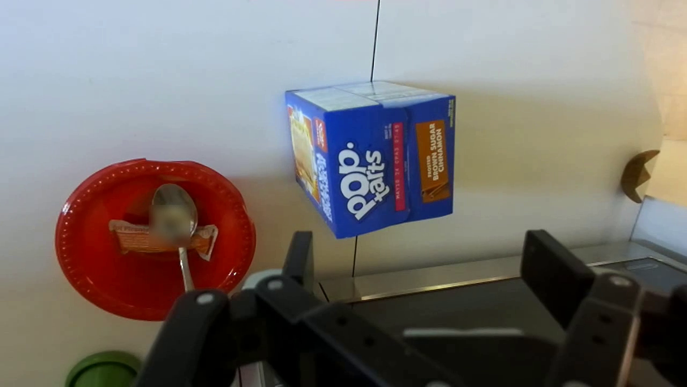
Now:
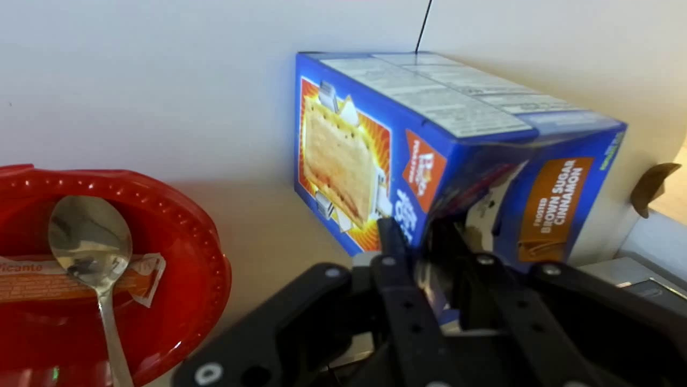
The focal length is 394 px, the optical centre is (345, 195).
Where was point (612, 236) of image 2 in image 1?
[616, 226]
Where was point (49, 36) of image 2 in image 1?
[153, 98]
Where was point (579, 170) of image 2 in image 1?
[440, 130]
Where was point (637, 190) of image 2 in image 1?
[623, 178]
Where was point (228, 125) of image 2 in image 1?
[251, 140]
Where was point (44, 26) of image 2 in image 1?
[151, 93]
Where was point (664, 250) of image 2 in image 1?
[670, 233]
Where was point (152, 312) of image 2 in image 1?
[210, 264]
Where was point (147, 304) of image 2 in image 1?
[207, 259]
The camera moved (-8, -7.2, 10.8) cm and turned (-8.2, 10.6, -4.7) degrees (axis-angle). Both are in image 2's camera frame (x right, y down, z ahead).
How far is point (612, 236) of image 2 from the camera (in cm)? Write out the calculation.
Same point in image 1: (616, 226)
Lens distortion: small
Corrected for the turn = (616, 226) rotated by (8.2, -10.6, 4.7) degrees = (518, 186)
Shift in x = 518 − 612 = -94 px
Pixels from centre = 518 − 345 = 173 px
Depth = (focal length × move right − pixels from centre × move ahead) / shift = (394 × (-8) − 173 × 10.8) / (-94) = (-3152 − 1868.4) / (-94) = -5020.4 / (-94) = 53.4 cm
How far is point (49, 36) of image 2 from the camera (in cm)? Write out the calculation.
Same point in image 1: (153, 98)
Lens distortion: small
Corrected for the turn = (153, 98) rotated by (8.2, -10.6, 4.7) degrees = (52, -3)
Shift in y = -3 − 36 = -39 px
Pixels from centre = -3 − 195 = -198 px
Depth = (focal length × move down − pixels from centre × move ahead) / shift = (394 × (-7.2) − (-198) × 10.8) / (-39) = (-2836.8 − (-2138.4)) / (-39) = -698.4 / (-39) = 17.9 cm
